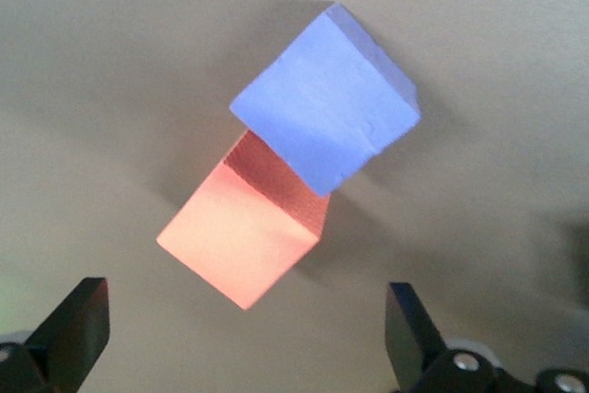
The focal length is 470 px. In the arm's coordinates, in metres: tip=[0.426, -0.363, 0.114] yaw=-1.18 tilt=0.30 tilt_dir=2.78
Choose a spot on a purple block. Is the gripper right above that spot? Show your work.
Purple block: pixel (335, 101)
Going straight down, the gripper lands at: (282, 220)
Gap right in the image ≈ 0.023 m
Gap up in the image ≈ 0.060 m
Image right, in the arm's axes = (cos(yaw), sin(yaw)) = (cos(-1.18), sin(-1.18)) = (0.381, -0.925)
Image up, in the arm's axes = (-sin(yaw), cos(yaw)) = (0.925, 0.381)
Move = gap right * image right + gap up * image up = 0.023 * (0.381, -0.925) + 0.060 * (0.925, 0.381) = (0.064, 0.002) m
Goal = tip + move = (0.426, -0.363) + (0.064, 0.002) = (0.490, -0.361) m
Length of the move = sqrt(0.064^2 + 0.002^2) = 0.064 m
Lined up (within 0.02 m)? 0.064 >= 0.02, so no
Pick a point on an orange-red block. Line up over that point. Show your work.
Orange-red block: pixel (253, 219)
Going straight down, the gripper lands at: (282, 220)
Gap right in the image ≈ -0.014 m
Gap up in the image ≈ -0.001 m
Image right, in the arm's axes = (cos(yaw), sin(yaw)) = (cos(-1.18), sin(-1.18)) = (0.381, -0.925)
Image up, in the arm's axes = (-sin(yaw), cos(yaw)) = (0.925, 0.381)
Move = gap right * image right + gap up * image up = -0.014 * (0.381, -0.925) + (-0.001) * (0.925, 0.381) = (-0.006, 0.013) m
Goal = tip + move = (0.426, -0.363) + (-0.006, 0.013) = (0.420, -0.350) m
Length of the move = sqrt((-0.006)^2 + 0.013^2) = 0.014 m
Already lined up (within 0.02 m)? 0.014 < 0.02, so yes
